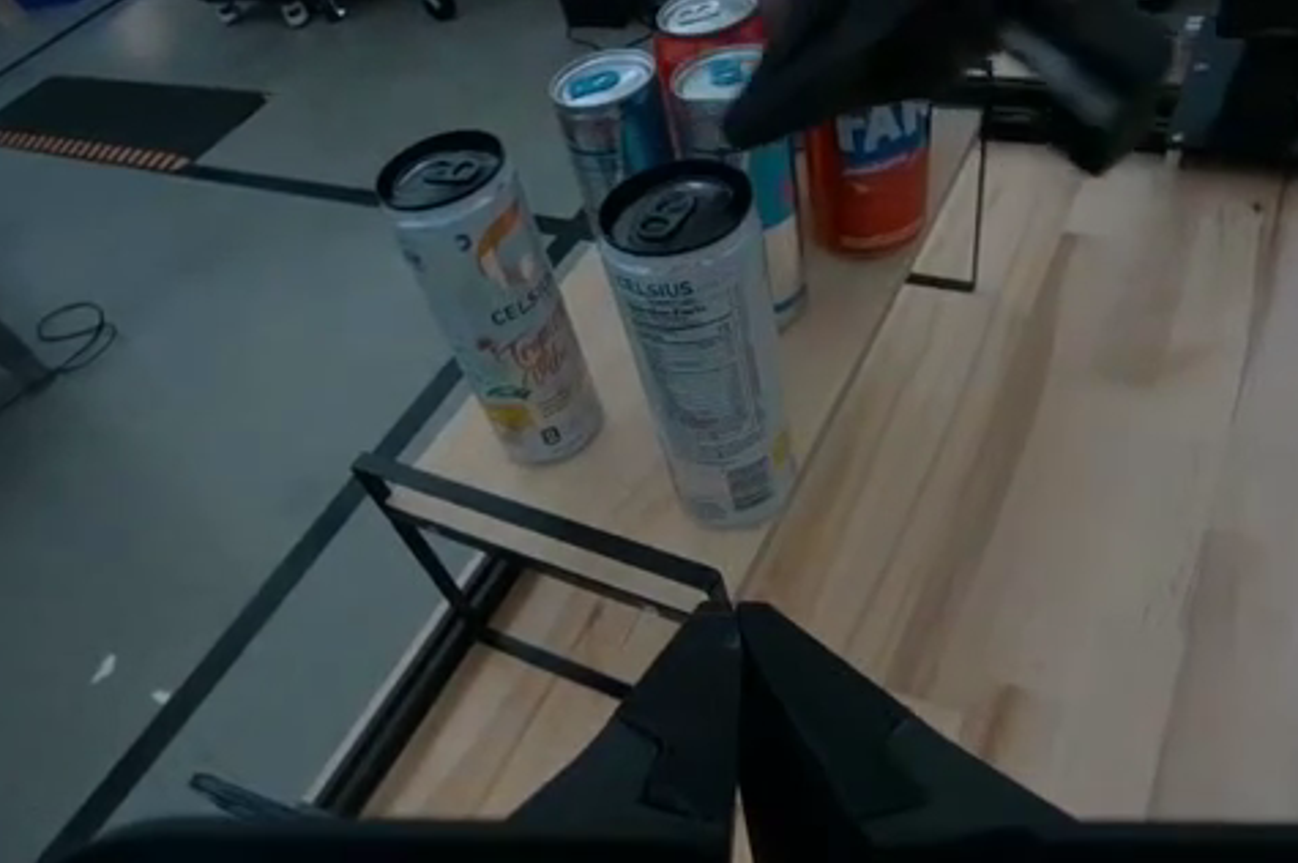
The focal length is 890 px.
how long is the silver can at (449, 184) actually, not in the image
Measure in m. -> 0.155 m
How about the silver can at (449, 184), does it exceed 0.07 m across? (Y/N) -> N
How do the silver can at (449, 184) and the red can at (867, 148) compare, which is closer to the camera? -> The silver can
